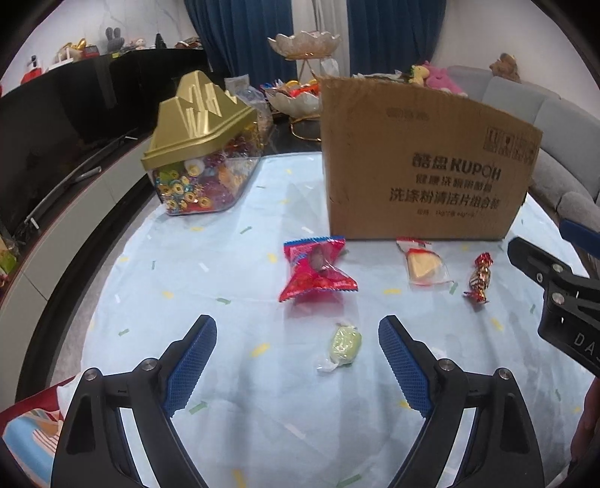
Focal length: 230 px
How far away from the viewer does the gold mountain-shaped lid at (203,150) sit? Round it. -> The depth of the gold mountain-shaped lid at (203,150) is 23 centimetres.
How do the red packet at (317,268) and the light blue cloth at (210,263) compare, which is closer to the camera? -> Checking the red packet at (317,268) against the light blue cloth at (210,263), the one with less depth is the red packet.
Which of pixel (453,198) and pixel (288,437) is at the greater distance from the camera? -> Between pixel (453,198) and pixel (288,437), the greater distance from the camera belongs to pixel (453,198).
Looking at this photo, what's the depth of pixel (482,354)? Round it. -> Pixel (482,354) is at a depth of 13 centimetres.
Report the point-to-point distance between the red packet at (317,268) and the gold mountain-shaped lid at (203,150). Round it. -> The Euclidean distance from the red packet at (317,268) to the gold mountain-shaped lid at (203,150) measures 18 centimetres.
Which is at less depth: pixel (326,442) or pixel (333,202)? -> Checking pixel (326,442) against pixel (333,202), the one with less depth is pixel (326,442).
